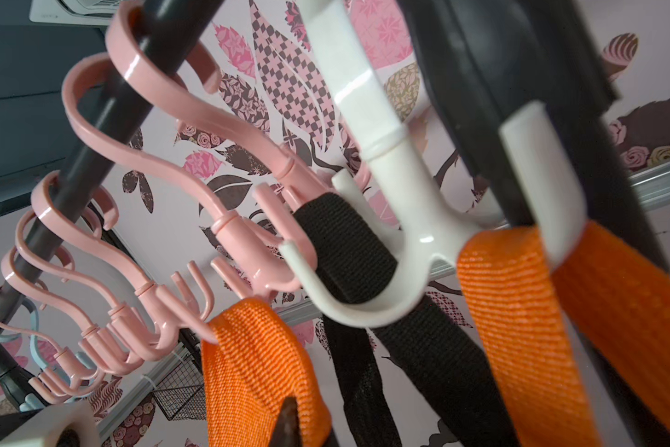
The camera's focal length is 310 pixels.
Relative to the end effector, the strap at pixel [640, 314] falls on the right.
